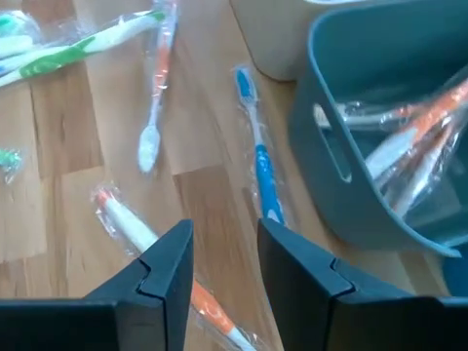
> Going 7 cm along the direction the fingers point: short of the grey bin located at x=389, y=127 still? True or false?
true
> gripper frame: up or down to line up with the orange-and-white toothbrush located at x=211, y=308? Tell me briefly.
Move the gripper down.
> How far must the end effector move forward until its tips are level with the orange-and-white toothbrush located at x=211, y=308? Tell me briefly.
It's 5.3 cm.
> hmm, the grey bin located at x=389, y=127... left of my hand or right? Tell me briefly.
From what I can see, right.
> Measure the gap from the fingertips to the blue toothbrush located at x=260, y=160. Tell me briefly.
Around 12.4 cm to the blue toothbrush located at x=260, y=160.
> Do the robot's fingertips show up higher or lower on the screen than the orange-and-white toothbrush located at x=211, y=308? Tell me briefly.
In the photo, the robot's fingertips appear higher than the orange-and-white toothbrush located at x=211, y=308.
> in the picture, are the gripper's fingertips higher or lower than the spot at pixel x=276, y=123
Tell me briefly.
In the picture, the gripper's fingertips appear lower than the spot at pixel x=276, y=123.
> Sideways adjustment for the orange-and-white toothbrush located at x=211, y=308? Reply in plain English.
0.4 cm left to line up with the orange-and-white toothbrush located at x=211, y=308.
